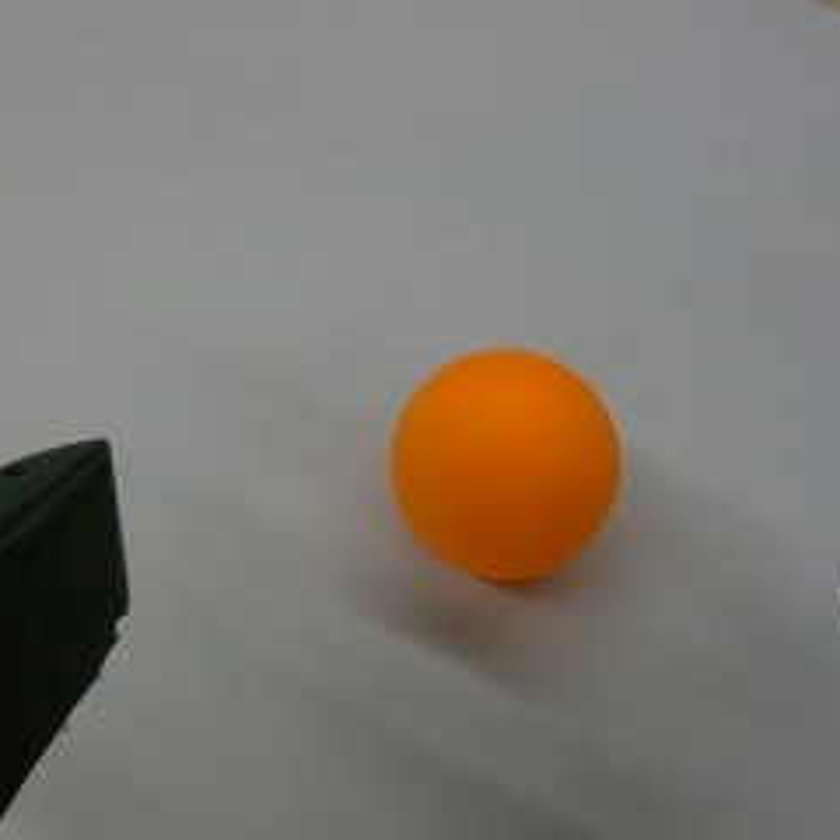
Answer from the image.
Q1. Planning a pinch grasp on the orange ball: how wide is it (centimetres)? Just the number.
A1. 3.7

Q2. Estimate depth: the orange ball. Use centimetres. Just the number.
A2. 11.7

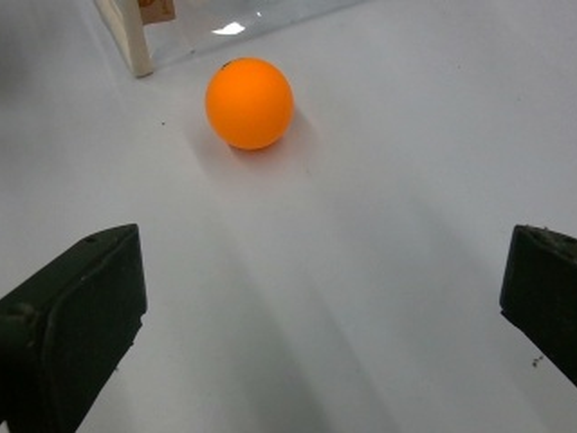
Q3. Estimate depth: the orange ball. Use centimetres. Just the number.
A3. 16.2

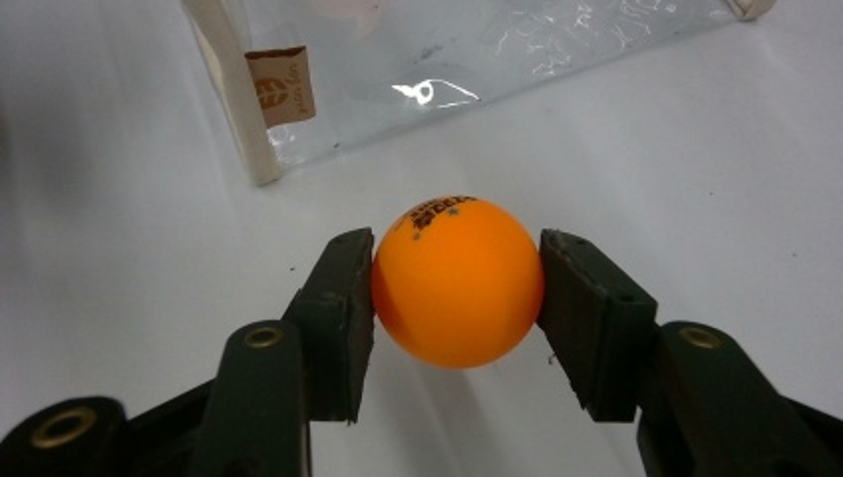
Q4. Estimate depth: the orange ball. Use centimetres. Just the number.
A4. 7.2

